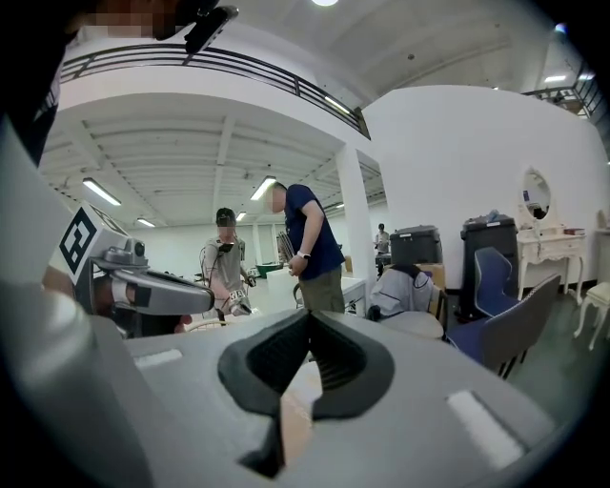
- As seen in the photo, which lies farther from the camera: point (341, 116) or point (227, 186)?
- Point (227, 186)
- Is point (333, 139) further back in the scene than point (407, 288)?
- Yes
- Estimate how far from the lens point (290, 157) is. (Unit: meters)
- 2.28 meters
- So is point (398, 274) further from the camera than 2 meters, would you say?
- No
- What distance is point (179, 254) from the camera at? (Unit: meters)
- 4.19 meters
